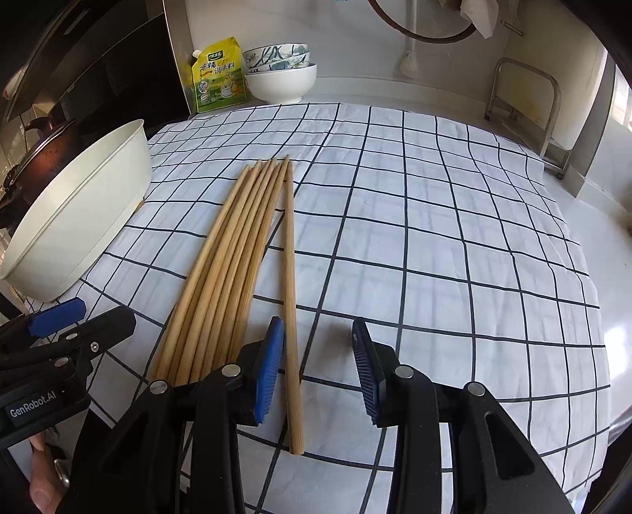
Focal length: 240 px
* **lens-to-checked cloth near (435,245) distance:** 16.0cm.
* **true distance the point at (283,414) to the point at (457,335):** 10.5cm.
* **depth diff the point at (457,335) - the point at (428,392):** 5.6cm.
